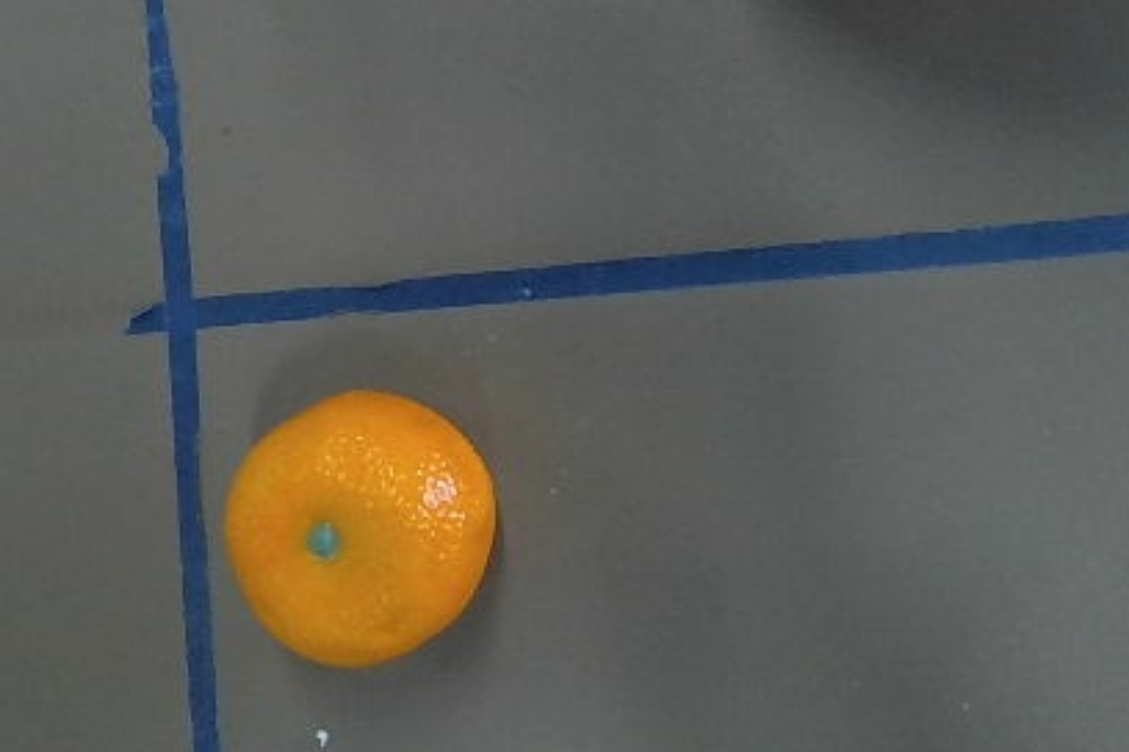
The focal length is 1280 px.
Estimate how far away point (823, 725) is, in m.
0.36
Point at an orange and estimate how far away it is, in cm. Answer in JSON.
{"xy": [363, 504], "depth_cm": 33.9}
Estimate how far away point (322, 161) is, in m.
0.40
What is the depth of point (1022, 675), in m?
0.34
